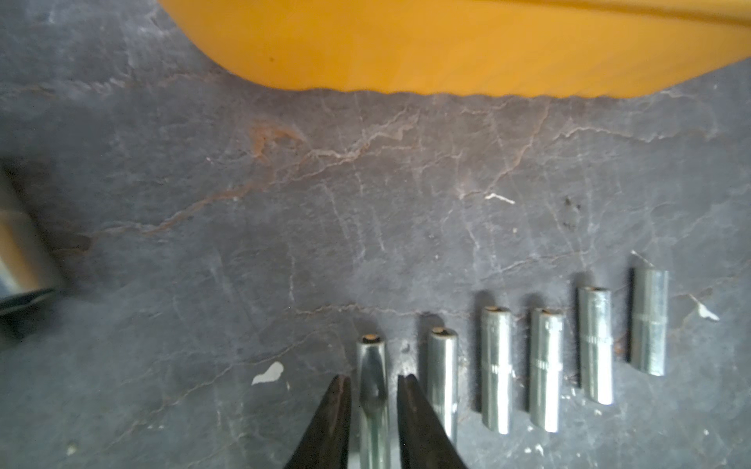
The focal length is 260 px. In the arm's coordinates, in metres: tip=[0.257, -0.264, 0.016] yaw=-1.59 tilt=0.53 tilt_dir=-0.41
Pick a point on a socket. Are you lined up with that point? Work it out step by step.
Socket: pixel (372, 378)
Spot straight below the gripper: (372, 382)
Offset right in the image ~ 0.001 m
Offset up in the image ~ 0.002 m
Image right, in the arm's axes = (cos(yaw), sin(yaw)) = (cos(-1.59), sin(-1.59)) = (-0.019, -1.000)
Image up, in the arm's axes = (-sin(yaw), cos(yaw)) = (1.000, -0.019)
Move = offset right * image right + offset up * image up = 0.001 * (-0.019, -1.000) + 0.002 * (1.000, -0.019) = (0.002, -0.001) m
New position = tip + move = (0.257, -0.264) + (0.002, -0.001) = (0.259, -0.265) m
Distance to move = sqrt(0.002**2 + (-0.001)**2) = 0.002 m
Lined up (within 0.02 m)? 0.002 < 0.02, so yes
